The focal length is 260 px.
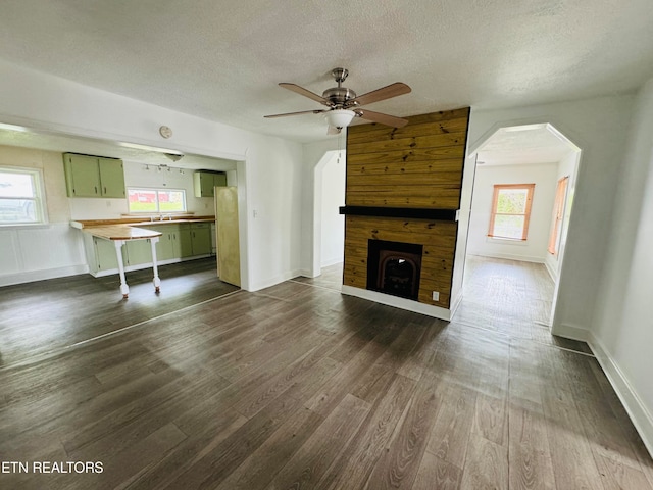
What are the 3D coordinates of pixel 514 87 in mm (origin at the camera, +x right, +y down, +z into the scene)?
(1703, -1426, 2322)

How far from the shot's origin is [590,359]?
2494mm

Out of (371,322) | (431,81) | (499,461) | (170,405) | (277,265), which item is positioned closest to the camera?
(499,461)

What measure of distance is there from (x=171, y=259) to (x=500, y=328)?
6405mm

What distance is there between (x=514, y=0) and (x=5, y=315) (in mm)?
5780

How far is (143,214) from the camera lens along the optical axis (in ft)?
19.4

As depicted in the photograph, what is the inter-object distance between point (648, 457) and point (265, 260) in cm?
429

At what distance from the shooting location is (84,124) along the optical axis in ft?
7.87

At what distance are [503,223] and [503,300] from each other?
4105mm

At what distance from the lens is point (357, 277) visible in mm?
4043

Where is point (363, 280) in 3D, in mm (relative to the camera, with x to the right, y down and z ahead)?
(579, 547, 3988)

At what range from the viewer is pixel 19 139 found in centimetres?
374

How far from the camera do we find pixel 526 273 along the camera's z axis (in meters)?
5.63

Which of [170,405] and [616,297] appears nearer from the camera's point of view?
[170,405]

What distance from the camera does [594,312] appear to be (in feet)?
9.01

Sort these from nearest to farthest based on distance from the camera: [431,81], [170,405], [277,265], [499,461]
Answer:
[499,461] → [170,405] → [431,81] → [277,265]

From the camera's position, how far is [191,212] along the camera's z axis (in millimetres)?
6770

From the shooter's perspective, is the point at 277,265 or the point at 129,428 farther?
the point at 277,265

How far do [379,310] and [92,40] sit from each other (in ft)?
12.2

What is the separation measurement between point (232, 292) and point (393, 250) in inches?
104

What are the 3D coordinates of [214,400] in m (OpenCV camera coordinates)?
(-0.84, 1.17, 1.93)

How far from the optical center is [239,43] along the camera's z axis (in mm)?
1730

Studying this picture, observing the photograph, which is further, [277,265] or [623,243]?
[277,265]
